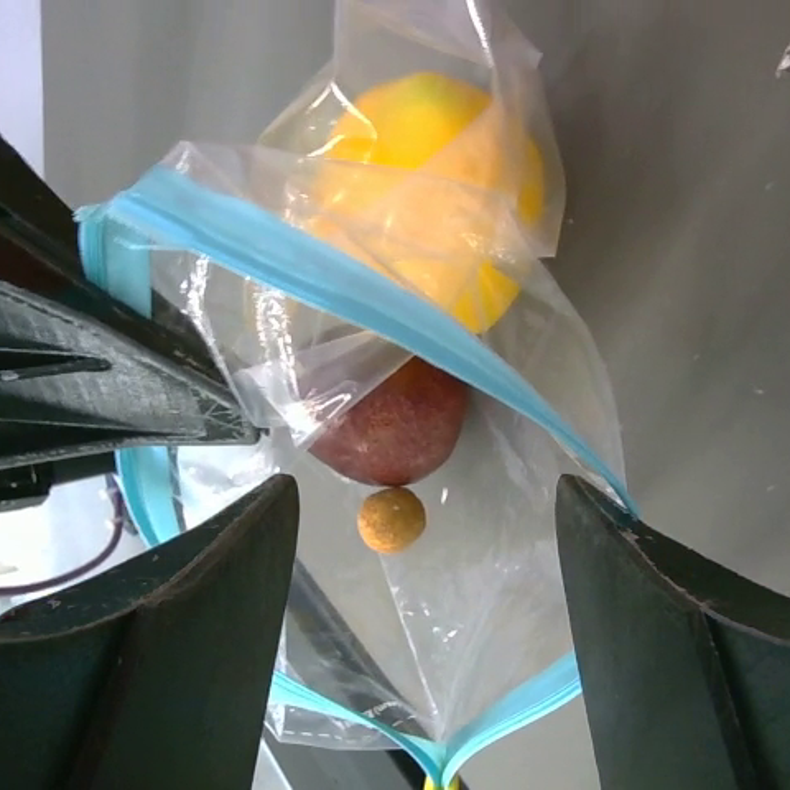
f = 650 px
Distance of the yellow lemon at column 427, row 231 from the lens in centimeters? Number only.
14.1

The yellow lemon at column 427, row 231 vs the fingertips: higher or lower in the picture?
higher

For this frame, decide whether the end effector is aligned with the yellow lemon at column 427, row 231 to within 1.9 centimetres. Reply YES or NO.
NO

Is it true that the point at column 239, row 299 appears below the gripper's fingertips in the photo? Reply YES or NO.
NO

